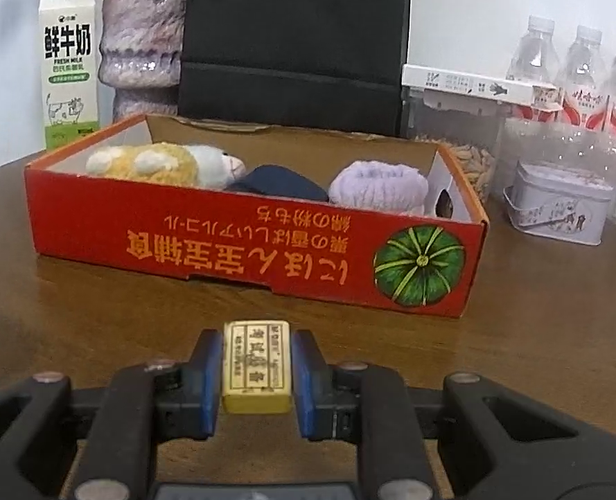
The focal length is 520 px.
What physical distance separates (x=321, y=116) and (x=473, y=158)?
168 millimetres

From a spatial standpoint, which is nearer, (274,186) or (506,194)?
(274,186)

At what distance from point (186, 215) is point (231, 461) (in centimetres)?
17.1

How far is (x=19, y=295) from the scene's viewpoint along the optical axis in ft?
1.022

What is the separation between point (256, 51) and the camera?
0.532 meters

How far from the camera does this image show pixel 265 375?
112 millimetres

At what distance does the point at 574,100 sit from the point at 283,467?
0.507m

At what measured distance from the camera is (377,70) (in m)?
0.500

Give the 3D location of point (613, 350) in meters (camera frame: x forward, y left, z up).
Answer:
(0.313, -0.216, -0.073)

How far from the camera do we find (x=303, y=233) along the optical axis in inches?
12.84

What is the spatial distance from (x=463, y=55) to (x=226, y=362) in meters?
0.572

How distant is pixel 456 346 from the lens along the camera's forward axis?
0.312m

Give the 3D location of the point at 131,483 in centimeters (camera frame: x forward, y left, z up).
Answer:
(5.8, 2.2, -3.0)

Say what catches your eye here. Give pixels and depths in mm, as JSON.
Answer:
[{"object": "tin", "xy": [560, 206], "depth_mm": 481}, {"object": "small cream-yellow block", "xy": [257, 366], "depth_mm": 114}, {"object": "box", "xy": [255, 248], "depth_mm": 335}]

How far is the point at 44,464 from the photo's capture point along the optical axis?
0.068 metres

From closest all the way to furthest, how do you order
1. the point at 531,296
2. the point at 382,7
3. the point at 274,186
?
the point at 531,296 < the point at 274,186 < the point at 382,7

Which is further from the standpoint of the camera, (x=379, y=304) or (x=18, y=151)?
(x=18, y=151)

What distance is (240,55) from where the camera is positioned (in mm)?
539
